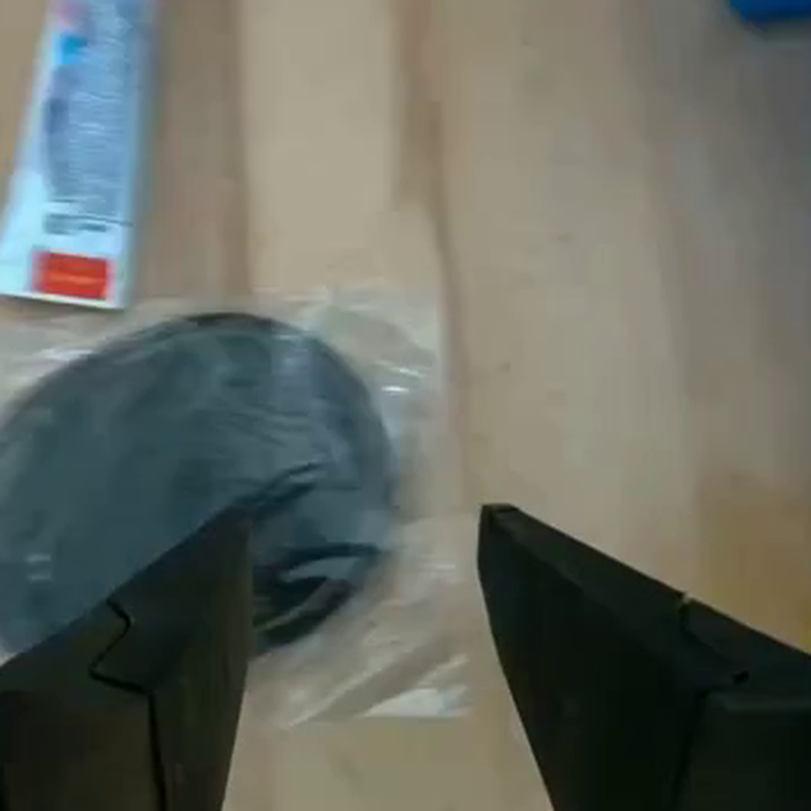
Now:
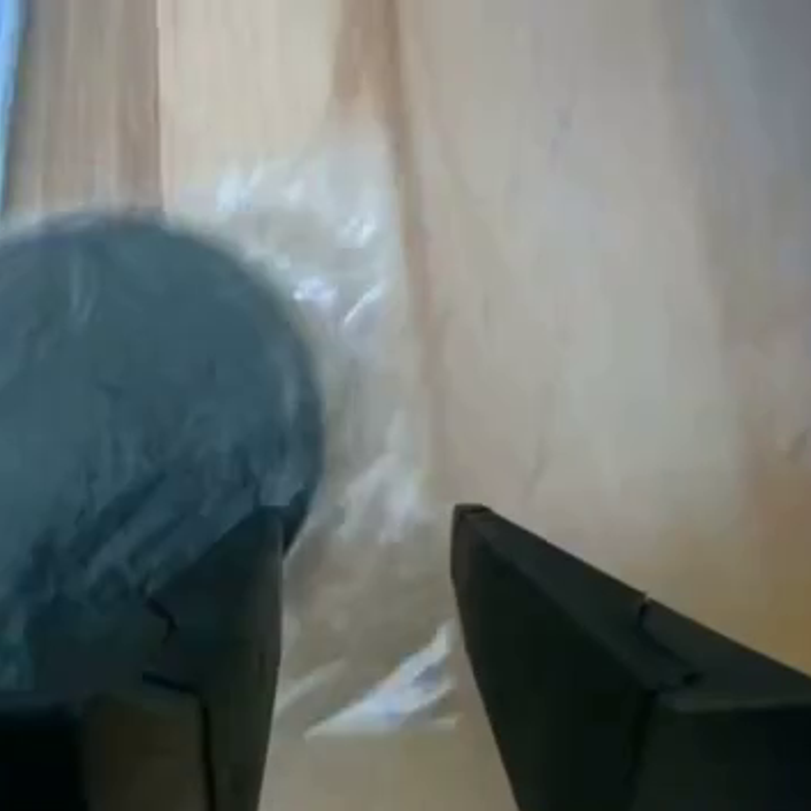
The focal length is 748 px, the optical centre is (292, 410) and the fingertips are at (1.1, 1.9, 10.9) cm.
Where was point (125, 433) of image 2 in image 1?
[238, 475]
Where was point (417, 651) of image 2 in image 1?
[450, 648]
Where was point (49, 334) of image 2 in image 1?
[179, 389]
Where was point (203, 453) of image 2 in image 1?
[297, 491]
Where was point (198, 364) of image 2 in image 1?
[296, 422]
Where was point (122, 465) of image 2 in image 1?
[239, 493]
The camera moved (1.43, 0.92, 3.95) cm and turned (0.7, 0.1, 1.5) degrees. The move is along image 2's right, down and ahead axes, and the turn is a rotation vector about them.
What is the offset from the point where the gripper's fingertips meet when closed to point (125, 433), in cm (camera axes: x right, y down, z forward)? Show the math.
Same point in image 1: (238, 475)
Lens distortion: small
Corrected for the turn = (238, 475) rotated by (-0.7, -0.1, -1.5) degrees = (238, 486)
Parallax in x = 238 - 125 = 113 px
Pixels from centre = 238 - 292 = -54 px
Depth = (focal length * move right - pixels from centre * move ahead) / parallax = (748 * 1.43 - (-54) * 3.95) / 113 = (1069.64 - (-213.3)) / 113 = 1282.94 / 113 = 11.4 cm
Right of the camera = (x - centre x) * depth / focal length = (125 - 292) * 11.4 / 748 = -2.5 cm
Down from the camera = (y - centre y) * depth / focal length = (433 - 410) * 11.4 / 748 = 0.4 cm
Offset = (right, down, depth) - fingertips = (-2.5, 0.4, 11.4) - (1.1, 1.9, 10.9) = (-3.6, -1.5, 0.5) cm
Would the fingertips close on that exact spot? maybe
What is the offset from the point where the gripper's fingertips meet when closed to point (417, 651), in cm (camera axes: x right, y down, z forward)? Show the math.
Same point in image 1: (450, 648)
Lens distortion: small
Corrected for the turn = (450, 648) rotated by (-0.7, -0.1, -1.5) degrees = (456, 654)
Parallax in x = 456 - 417 = 39 px
Pixels from centre = 456 - 292 = 164 px
Depth = (focal length * move right - pixels from centre * move ahead) / parallax = (748 * 1.43 - 164 * 3.95) / 39 = (1069.64 - 647.8) / 39 = 421.84 / 39 = 10.8 cm
Right of the camera = (x - centre x) * depth / focal length = (417 - 292) * 10.8 / 748 = 1.8 cm
Down from the camera = (y - centre y) * depth / focal length = (651 - 410) * 10.8 / 748 = 3.5 cm
Offset = (right, down, depth) - fingertips = (1.8, 3.5, 10.8) - (1.1, 1.9, 10.9) = (0.7, 1.6, -0.1) cm
Would the fingertips close on that exact spot? maybe
